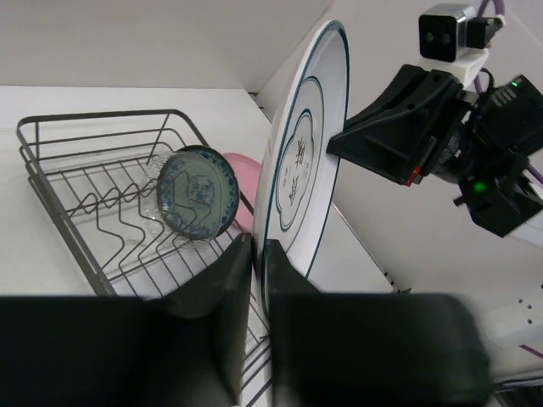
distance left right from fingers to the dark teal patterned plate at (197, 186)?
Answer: Left: 11.3 cm.
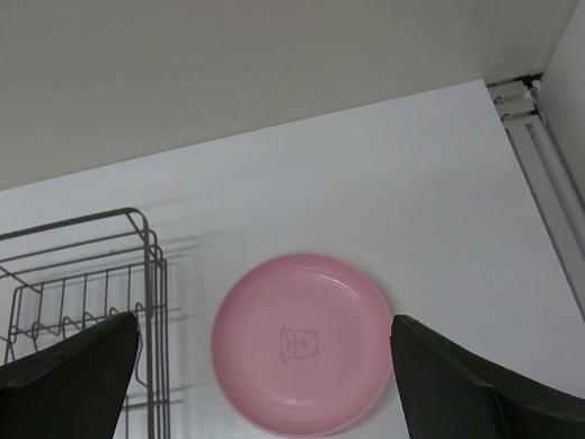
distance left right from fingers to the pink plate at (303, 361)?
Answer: Right: 3.1 cm.
